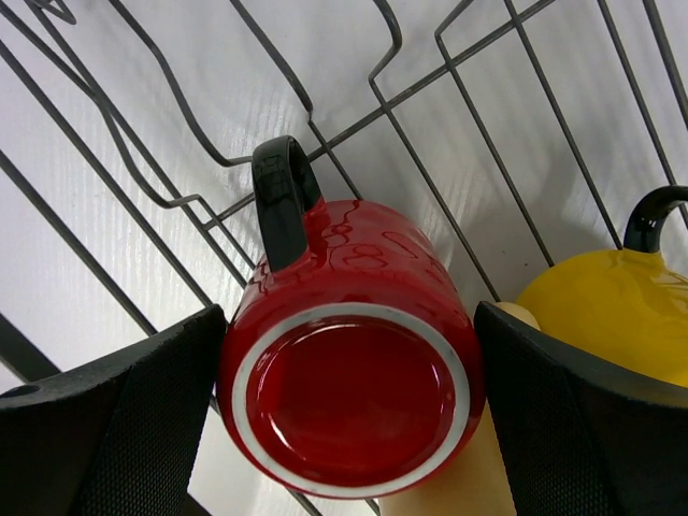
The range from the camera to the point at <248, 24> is 19 centimetres.
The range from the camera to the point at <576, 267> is 19 centimetres.
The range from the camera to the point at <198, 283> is 23 centimetres.
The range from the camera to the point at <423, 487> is 15 centimetres.
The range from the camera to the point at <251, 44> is 19 centimetres.
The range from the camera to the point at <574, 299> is 17 centimetres.
